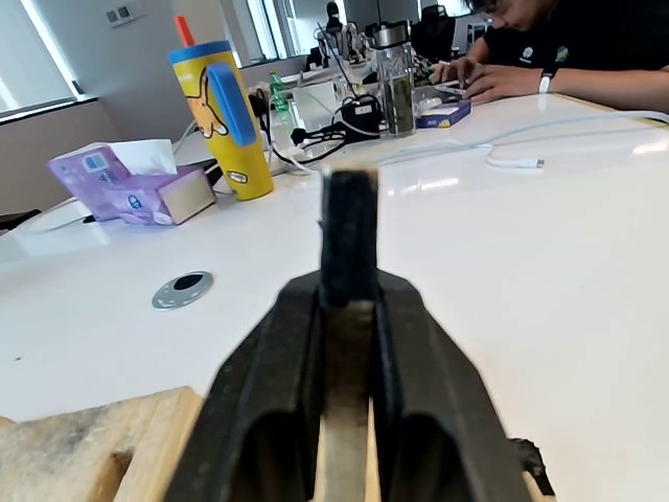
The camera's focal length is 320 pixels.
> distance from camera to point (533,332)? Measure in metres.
0.191
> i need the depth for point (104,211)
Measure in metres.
0.554
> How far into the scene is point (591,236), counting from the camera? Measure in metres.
0.257
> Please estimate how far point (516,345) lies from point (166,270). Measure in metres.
0.347
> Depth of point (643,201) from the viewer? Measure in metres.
0.282
